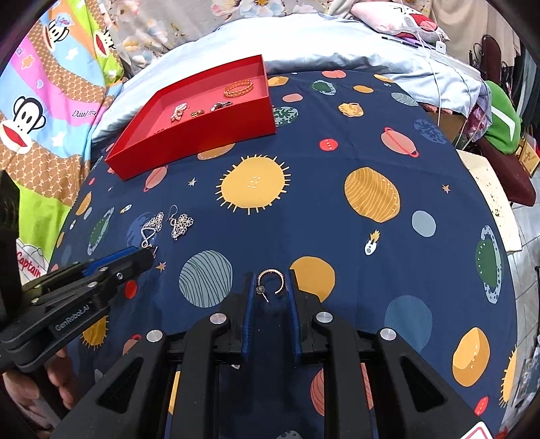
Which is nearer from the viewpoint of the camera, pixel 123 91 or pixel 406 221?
pixel 406 221

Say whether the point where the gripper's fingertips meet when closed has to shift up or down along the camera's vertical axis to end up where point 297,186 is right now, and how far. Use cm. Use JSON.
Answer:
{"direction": "up", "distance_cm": 7.2}

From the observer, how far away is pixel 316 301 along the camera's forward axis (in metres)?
0.093

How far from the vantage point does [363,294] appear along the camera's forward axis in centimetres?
12.6

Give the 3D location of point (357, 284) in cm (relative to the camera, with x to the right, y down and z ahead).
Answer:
(5.8, 3.9, 13.0)

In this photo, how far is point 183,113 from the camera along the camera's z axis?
32.2 cm

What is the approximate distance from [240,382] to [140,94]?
65.1 cm

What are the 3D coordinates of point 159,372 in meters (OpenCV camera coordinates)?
(-0.037, 0.048, 0.050)

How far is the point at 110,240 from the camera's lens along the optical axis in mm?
202

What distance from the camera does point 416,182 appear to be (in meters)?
0.159

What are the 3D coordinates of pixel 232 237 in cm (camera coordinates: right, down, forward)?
(-3.1, 0.8, 16.8)

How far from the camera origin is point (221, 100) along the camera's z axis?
12.31 inches

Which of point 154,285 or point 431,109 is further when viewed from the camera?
point 431,109

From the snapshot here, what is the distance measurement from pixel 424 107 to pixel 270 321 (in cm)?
51.4

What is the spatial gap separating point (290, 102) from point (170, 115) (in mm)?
241

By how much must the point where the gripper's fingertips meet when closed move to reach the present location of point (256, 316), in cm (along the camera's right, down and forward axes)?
(-1.1, 2.4, 0.5)

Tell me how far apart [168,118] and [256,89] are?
178mm

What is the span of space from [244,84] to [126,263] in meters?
0.364

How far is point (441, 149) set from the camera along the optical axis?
17.4cm

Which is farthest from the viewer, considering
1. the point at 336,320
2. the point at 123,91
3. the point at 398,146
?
the point at 123,91

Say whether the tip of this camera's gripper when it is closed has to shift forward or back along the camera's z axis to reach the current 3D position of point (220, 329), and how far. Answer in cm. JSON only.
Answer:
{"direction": "back", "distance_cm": 5.8}

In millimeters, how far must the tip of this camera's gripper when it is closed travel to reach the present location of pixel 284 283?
15

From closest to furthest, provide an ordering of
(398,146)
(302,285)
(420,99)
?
(302,285), (398,146), (420,99)

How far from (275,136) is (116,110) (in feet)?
1.778

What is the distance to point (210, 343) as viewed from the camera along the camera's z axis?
6.3cm

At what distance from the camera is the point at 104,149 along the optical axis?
0.386 meters

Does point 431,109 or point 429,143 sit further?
point 431,109
